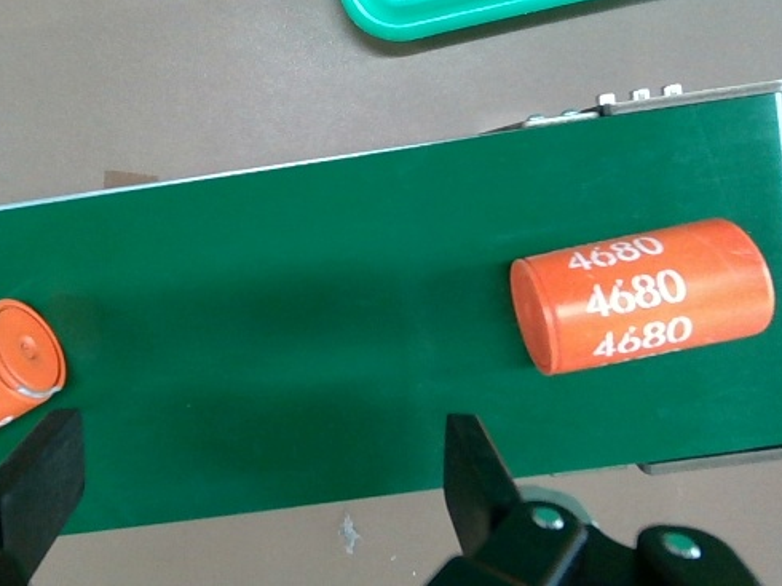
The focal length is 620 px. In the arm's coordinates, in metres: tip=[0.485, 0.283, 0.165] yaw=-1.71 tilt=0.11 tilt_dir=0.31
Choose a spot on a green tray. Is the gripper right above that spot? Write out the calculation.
Green tray: at (276, 331)
Going straight down, the gripper lands at: (293, 341)
Offset right in the image: about -0.008 m
Offset up in the image: about 0.005 m
Image right, in the arm's axes = (cos(yaw), sin(yaw)) = (cos(-1.71), sin(-1.71)) = (-0.139, -0.990)
Image up, in the arm's axes = (-sin(yaw), cos(yaw)) = (0.990, -0.139)
Move = offset right * image right + offset up * image up = -0.008 * (-0.139, -0.990) + 0.005 * (0.990, -0.139) = (0.006, 0.007) m
Target = tip + move = (0.485, 0.283) + (0.006, 0.007) = (0.491, 0.290) m
Distance to move = sqrt(0.006^2 + 0.007^2) = 0.009 m
Lined up (within 0.02 m)? 0.009 < 0.02, so yes
